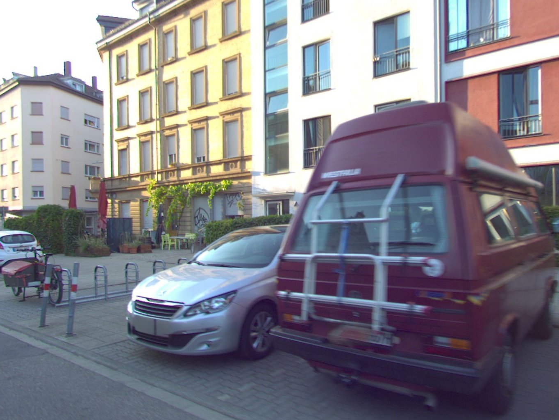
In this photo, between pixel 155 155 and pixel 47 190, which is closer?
pixel 155 155

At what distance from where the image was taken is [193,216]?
25994 millimetres

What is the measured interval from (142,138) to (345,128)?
28007 millimetres

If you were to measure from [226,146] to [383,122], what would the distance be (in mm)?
21233

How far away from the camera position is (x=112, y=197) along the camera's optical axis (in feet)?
105

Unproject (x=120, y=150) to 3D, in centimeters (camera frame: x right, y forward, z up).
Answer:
(-1188, 3126, 435)

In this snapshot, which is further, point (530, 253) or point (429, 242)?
point (530, 253)

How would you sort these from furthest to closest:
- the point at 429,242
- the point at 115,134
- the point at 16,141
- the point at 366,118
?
1. the point at 16,141
2. the point at 115,134
3. the point at 366,118
4. the point at 429,242

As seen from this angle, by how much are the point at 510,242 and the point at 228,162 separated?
2091 cm

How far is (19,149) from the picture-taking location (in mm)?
44217

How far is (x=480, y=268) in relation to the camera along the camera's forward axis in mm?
2574

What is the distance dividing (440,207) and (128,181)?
30.2m

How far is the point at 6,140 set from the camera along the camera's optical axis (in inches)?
1834

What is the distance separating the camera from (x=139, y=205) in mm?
29656

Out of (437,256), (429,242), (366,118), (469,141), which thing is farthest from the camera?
(366,118)

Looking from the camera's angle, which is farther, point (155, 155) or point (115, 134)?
point (115, 134)

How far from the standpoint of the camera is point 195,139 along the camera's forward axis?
25976mm

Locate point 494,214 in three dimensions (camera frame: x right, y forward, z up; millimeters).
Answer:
(1972, 3688, -42)

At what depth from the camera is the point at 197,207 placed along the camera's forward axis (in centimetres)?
2590

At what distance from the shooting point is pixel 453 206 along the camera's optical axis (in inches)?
110

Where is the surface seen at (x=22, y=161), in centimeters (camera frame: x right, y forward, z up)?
(-2676, 4373, 488)

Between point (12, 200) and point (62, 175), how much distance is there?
5908 mm

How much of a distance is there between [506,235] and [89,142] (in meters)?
52.1
